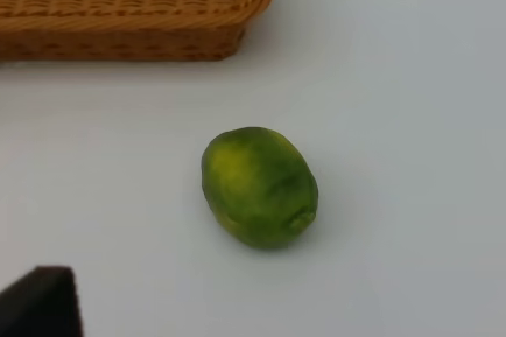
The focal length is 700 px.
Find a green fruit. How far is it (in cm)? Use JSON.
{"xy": [259, 185], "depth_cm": 39.2}
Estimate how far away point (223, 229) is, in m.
0.436
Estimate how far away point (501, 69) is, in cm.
55.2
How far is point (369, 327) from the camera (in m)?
0.394
